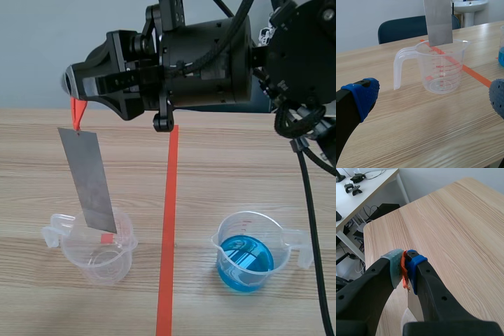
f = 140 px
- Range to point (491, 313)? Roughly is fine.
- 31 centimetres
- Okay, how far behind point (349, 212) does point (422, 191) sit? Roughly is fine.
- 26 centimetres
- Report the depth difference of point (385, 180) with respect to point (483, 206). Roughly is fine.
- 43 centimetres
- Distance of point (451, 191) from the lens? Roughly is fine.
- 64 centimetres
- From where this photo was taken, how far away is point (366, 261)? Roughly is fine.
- 53 centimetres
